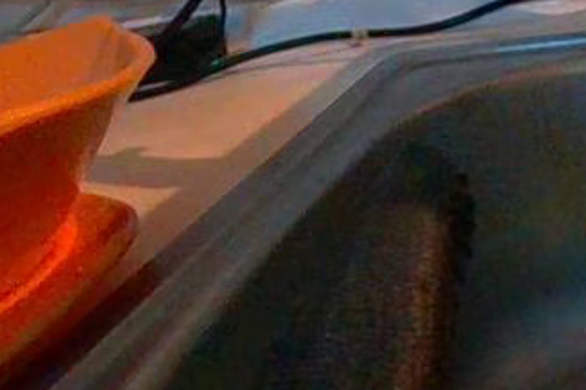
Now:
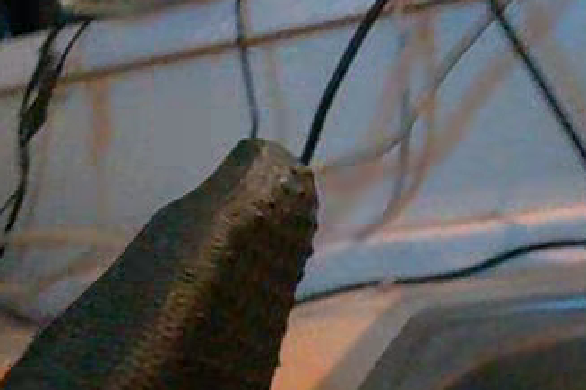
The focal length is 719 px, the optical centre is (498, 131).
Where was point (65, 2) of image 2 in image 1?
out of view
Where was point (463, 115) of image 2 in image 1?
out of view
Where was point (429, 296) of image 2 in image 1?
[403, 44]
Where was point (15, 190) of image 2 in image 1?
out of view
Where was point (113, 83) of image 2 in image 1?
out of view
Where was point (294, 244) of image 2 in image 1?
on the gripper
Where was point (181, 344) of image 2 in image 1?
on the gripper
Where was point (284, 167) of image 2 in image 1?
on the gripper
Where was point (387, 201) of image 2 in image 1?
out of view
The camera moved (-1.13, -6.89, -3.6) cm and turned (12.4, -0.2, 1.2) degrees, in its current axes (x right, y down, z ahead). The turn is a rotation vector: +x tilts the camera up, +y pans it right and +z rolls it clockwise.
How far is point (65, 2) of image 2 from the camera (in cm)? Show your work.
Match in image 1: out of view, so can't triangulate
Estimated depth ≈ 48.4 cm
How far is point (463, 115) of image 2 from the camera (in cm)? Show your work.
Match in image 1: out of view, so can't triangulate
Estimated depth ≈ 51.0 cm
